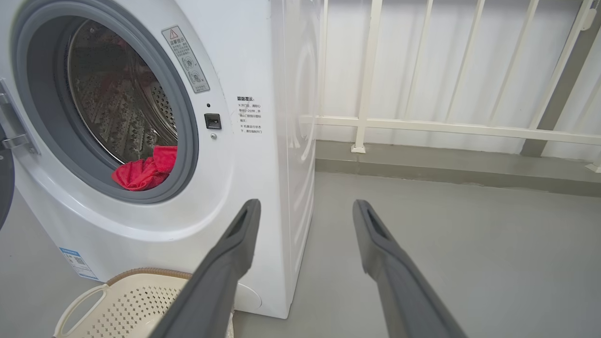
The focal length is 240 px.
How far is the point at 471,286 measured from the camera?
22.81 inches

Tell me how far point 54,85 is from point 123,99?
0.681 feet

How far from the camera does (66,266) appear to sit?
0.643m

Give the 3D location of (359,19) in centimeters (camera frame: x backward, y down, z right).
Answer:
(-91.6, -59.8, 23.6)

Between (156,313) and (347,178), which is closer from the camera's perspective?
(156,313)

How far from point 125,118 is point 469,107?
4.412 feet

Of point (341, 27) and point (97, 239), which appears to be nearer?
point (97, 239)

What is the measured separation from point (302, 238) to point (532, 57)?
1241 millimetres

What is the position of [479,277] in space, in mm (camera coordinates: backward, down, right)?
(-601, 286, 471)

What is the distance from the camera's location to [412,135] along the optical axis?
115.5 cm

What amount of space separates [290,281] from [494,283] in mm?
532

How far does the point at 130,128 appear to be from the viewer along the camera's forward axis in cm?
58.8

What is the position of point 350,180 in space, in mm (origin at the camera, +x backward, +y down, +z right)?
(-1033, 50, 220)

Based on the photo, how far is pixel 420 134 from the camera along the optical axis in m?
1.148

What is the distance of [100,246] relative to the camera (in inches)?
19.40

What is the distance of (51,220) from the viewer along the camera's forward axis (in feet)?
1.589

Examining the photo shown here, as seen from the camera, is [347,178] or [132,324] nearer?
[132,324]

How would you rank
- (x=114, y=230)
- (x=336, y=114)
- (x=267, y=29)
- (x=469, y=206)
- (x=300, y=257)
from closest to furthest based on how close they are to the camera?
1. (x=267, y=29)
2. (x=114, y=230)
3. (x=300, y=257)
4. (x=469, y=206)
5. (x=336, y=114)

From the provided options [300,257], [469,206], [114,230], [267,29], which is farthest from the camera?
[469,206]

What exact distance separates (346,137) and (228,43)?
3.205 feet

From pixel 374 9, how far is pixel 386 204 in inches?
28.46

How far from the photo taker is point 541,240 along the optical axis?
2.330ft

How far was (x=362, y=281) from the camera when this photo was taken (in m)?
0.597
